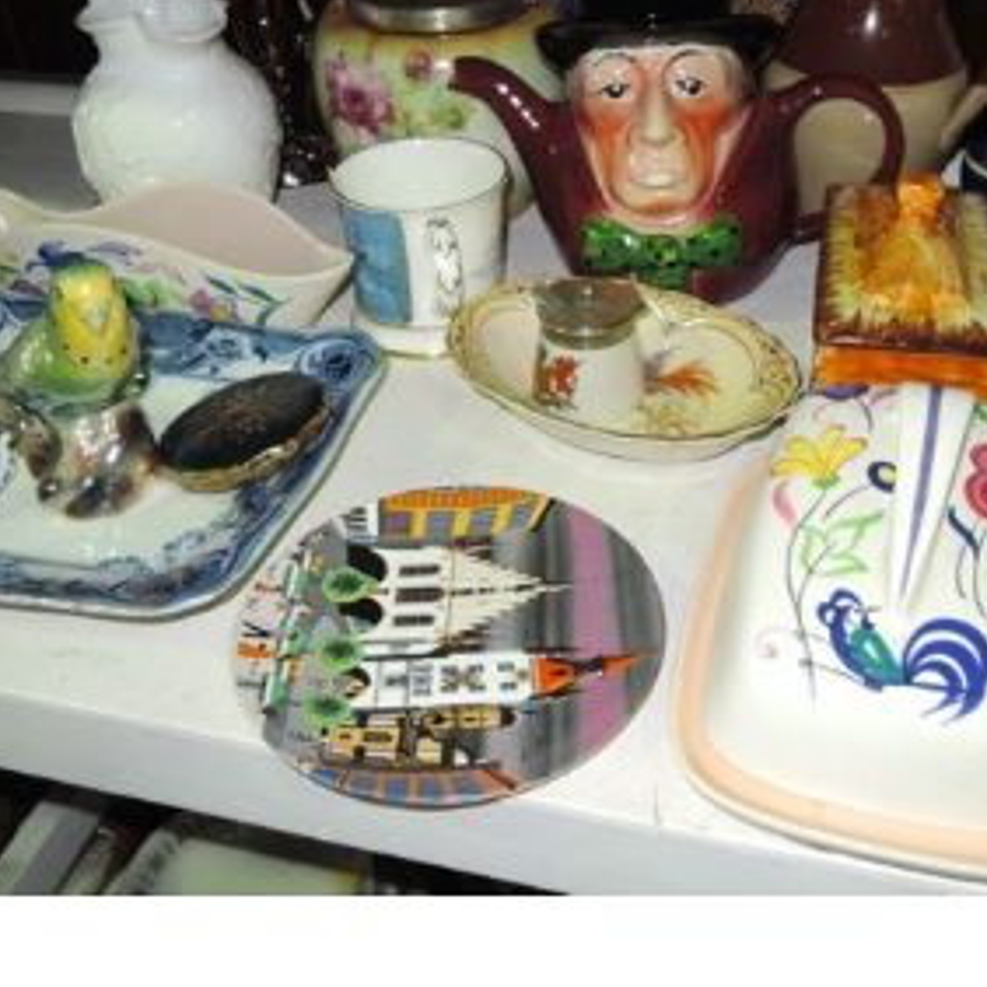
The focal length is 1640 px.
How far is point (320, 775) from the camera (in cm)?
55.9
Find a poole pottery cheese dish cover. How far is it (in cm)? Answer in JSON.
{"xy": [911, 645], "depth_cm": 53.7}
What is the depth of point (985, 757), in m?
0.531
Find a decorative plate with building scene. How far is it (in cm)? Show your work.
Location: (449, 645)
Edge pixels: (236, 673), (659, 617)
Span in the image = sqrt((659 - 236)^2 + (673 - 617)^2) = 427 px
Real span: about 15.8 cm
Depth = focal length * real span / span in the image = 1640 * 15.8 / 427 = 60.7 cm
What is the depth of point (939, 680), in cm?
53.4
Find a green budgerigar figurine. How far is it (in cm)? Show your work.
Location: (68, 397)
Edge pixels: (64, 264), (75, 516)
Span in the image = sqrt((75 - 64)^2 + (516 - 264)^2) = 252 px
Real span: about 10.4 cm
Depth = focal length * real span / span in the image = 1640 * 10.4 / 252 = 67.7 cm
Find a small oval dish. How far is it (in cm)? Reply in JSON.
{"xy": [166, 250], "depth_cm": 75.2}
